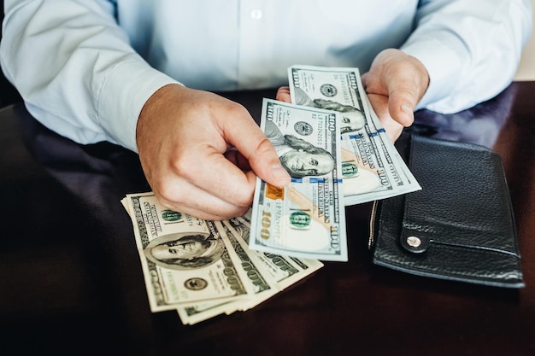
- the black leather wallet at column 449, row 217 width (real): 13 cm.
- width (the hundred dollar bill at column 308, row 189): 7 cm.
